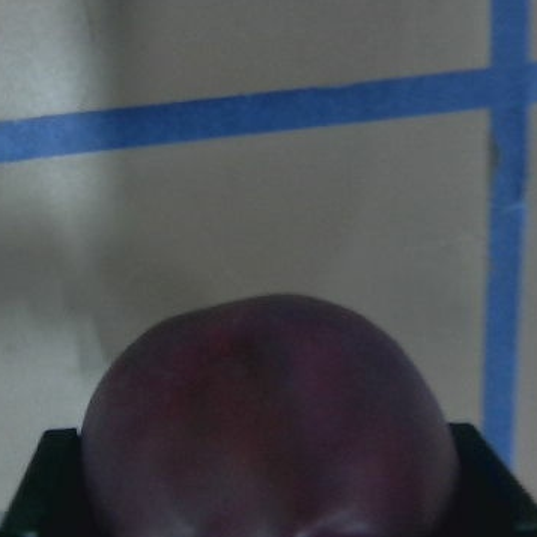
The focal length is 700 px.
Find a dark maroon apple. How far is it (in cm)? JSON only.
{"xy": [265, 427], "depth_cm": 12.6}
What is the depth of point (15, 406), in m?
0.186
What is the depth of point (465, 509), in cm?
12.8
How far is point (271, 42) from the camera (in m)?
0.166
